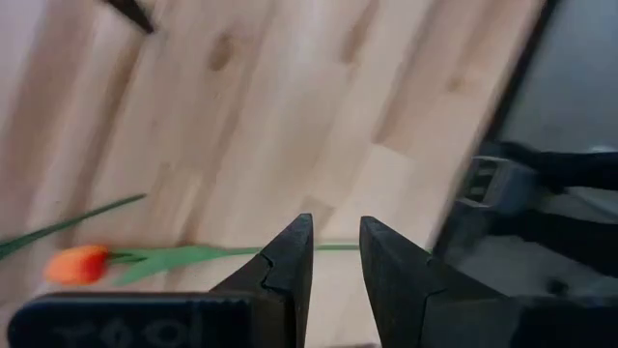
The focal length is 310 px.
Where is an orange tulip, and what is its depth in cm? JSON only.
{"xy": [75, 267], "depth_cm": 26.3}
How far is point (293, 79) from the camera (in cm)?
28.3
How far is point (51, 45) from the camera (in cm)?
26.8
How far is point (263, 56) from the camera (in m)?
0.28
